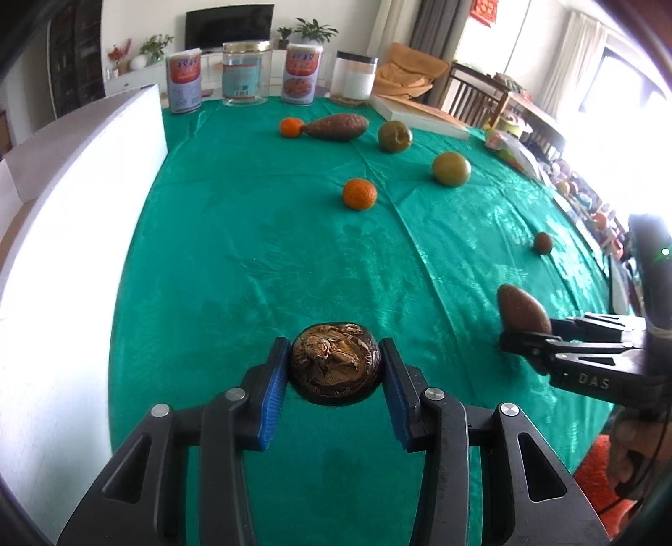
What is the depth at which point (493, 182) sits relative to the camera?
367 millimetres

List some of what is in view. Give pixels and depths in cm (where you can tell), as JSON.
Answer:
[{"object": "white box", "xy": [420, 115], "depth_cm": 42.5}, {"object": "white board", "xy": [63, 201]}]

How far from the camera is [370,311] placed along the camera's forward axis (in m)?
0.181

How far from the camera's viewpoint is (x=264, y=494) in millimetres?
101

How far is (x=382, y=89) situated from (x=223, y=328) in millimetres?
1944

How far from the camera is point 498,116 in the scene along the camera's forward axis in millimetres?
1375

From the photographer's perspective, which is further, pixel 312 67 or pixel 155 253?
pixel 312 67

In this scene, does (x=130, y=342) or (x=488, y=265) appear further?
(x=488, y=265)

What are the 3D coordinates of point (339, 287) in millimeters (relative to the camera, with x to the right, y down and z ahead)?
(5, 7, 188)

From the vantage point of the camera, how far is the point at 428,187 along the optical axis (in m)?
0.297

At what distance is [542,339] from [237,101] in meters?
0.531

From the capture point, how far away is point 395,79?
60.97 inches

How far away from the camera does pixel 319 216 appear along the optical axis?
0.228 meters

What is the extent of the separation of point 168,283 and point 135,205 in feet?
0.312

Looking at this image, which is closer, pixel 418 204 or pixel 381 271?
pixel 381 271

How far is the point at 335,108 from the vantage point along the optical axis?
0.422 metres

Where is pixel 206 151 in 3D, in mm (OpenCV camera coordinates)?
(-157, -158, 268)

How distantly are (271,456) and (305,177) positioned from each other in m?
0.251
